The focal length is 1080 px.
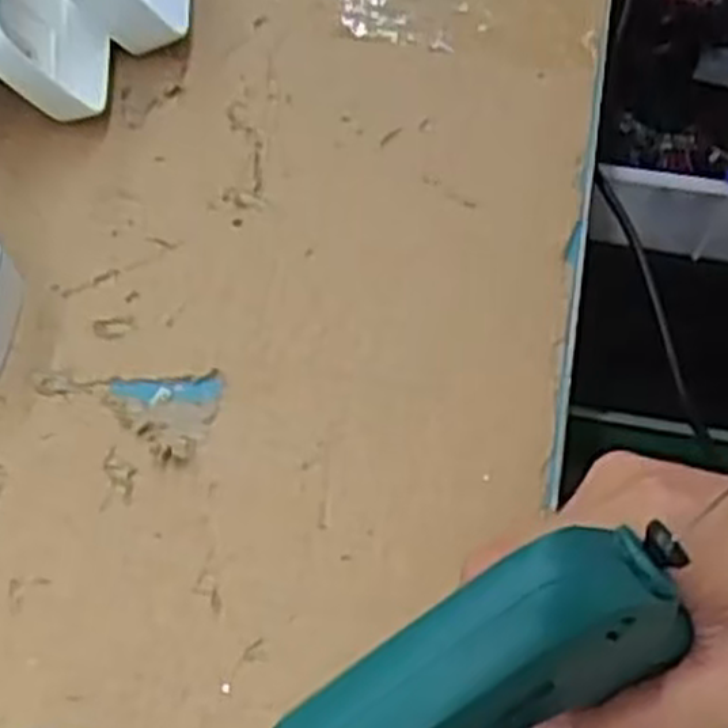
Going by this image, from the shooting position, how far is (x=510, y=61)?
46.7 cm

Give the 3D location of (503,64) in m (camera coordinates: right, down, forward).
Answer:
(0.056, -0.120, 0.466)

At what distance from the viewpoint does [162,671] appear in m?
0.328

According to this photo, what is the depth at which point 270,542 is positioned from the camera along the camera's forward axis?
0.354 m

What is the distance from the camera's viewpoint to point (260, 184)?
0.428 meters

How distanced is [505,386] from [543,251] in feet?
0.194

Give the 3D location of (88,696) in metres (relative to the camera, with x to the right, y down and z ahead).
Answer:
(-0.086, 0.103, 0.324)

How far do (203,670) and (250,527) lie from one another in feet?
0.165

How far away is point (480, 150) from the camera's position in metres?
0.440

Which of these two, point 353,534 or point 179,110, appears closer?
point 353,534

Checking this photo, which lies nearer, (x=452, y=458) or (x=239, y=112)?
(x=452, y=458)

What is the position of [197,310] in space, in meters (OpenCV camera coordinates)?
(-0.061, -0.019, 0.401)

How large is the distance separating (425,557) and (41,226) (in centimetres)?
18.9

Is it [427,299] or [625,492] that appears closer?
[625,492]

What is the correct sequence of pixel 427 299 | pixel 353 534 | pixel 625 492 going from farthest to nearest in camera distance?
pixel 427 299 > pixel 353 534 > pixel 625 492

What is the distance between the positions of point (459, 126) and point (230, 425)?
0.158m

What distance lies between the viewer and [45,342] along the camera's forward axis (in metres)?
0.387

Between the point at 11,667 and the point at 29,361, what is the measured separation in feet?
0.363

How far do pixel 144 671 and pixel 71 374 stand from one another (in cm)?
11.2

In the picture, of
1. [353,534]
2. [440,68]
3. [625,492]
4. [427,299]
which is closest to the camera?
[625,492]

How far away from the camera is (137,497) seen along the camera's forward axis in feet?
1.178

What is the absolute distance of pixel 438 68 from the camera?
46.2 centimetres

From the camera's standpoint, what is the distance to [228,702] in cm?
32.7
